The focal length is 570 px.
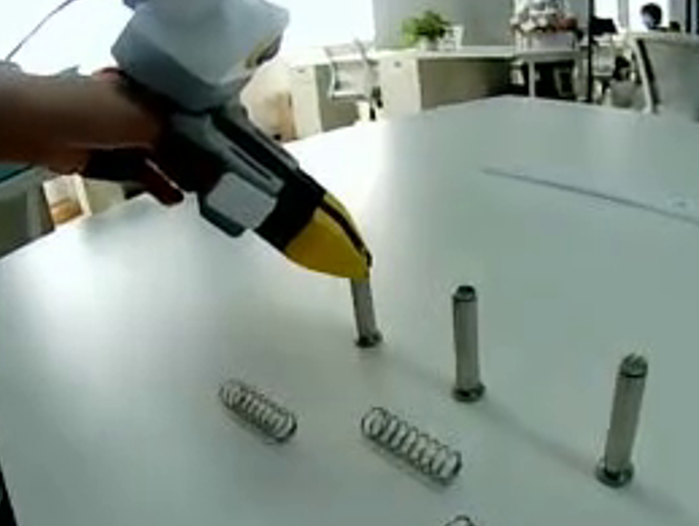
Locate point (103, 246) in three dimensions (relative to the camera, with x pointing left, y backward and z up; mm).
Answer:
(287, -630, 29)

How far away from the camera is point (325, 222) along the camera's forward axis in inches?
11.68

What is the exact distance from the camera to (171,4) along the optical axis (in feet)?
0.777

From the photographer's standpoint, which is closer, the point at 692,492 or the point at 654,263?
the point at 692,492

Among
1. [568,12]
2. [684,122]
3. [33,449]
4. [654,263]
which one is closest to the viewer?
[33,449]

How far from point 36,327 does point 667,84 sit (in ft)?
6.375

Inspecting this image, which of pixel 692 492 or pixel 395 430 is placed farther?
pixel 395 430

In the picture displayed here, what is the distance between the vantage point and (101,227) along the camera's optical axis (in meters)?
0.709

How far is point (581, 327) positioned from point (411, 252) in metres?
0.169

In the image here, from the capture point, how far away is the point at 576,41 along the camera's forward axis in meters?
3.721

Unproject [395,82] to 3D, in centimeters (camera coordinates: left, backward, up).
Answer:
(-29.1, -388.5, 128.1)

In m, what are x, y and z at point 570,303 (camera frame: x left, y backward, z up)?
(-0.142, -0.350, -0.023)

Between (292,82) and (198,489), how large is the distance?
4.720 m

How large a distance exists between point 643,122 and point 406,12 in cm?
433.3

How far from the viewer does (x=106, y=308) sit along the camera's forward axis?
1.498 feet

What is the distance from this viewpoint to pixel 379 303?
0.386 m

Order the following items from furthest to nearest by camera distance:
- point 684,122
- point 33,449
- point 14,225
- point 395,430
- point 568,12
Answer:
point 568,12, point 14,225, point 684,122, point 33,449, point 395,430

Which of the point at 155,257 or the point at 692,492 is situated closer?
the point at 692,492

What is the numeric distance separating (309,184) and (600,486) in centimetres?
20.7

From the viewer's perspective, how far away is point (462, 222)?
0.513 meters

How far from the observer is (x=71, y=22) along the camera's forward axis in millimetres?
3465

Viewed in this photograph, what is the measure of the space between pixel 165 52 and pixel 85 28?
13.389ft

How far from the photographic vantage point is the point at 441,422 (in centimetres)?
26.3
